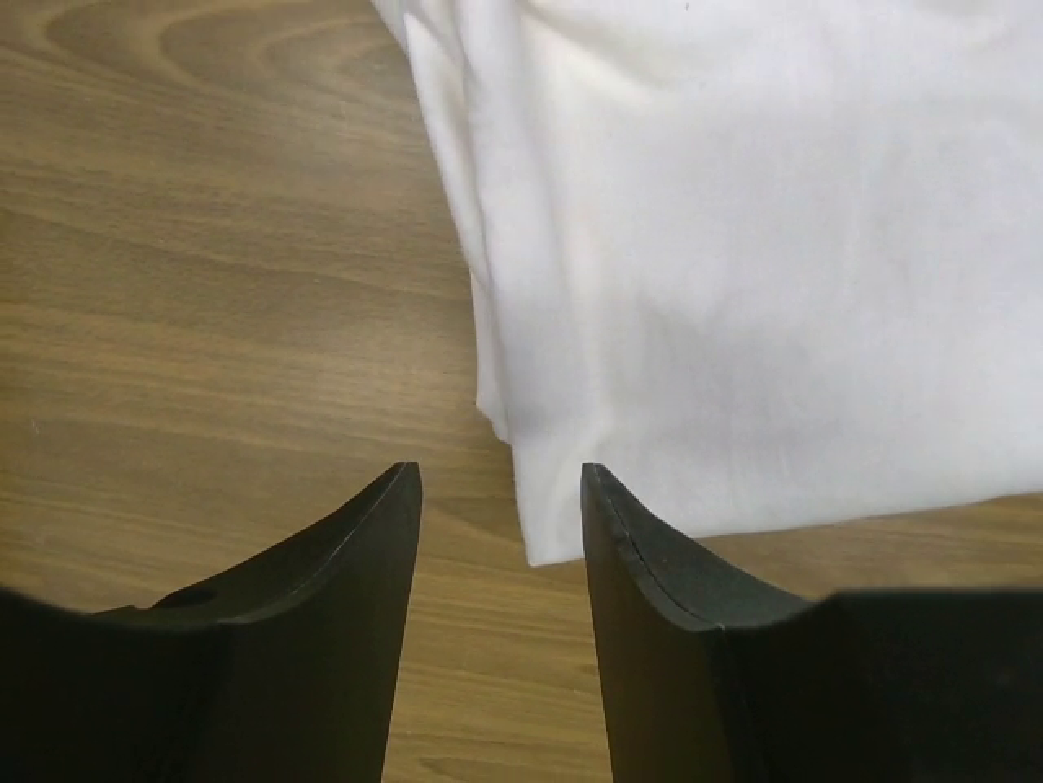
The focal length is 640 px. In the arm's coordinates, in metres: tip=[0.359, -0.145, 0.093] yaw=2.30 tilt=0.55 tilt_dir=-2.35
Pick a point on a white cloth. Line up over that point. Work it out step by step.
White cloth: pixel (752, 219)
Going straight down, the gripper lands at: (516, 382)
Offset right in the picture ~ 0.073 m
Offset up in the picture ~ 0.055 m
Picture right, in the arm's axes = (cos(yaw), sin(yaw)) = (cos(2.30), sin(2.30)) = (-0.666, 0.746)
Picture up, in the arm's axes = (-sin(yaw), cos(yaw)) = (-0.746, -0.666)
Move = offset right * picture right + offset up * picture up = 0.073 * (-0.666, 0.746) + 0.055 * (-0.746, -0.666) = (-0.090, 0.018) m
Goal = tip + move = (0.359, -0.145) + (-0.090, 0.018) = (0.269, -0.127) m
Length of the move = sqrt((-0.090)**2 + 0.018**2) = 0.092 m
Lined up already (within 0.02 m)? 0.092 >= 0.02, so no
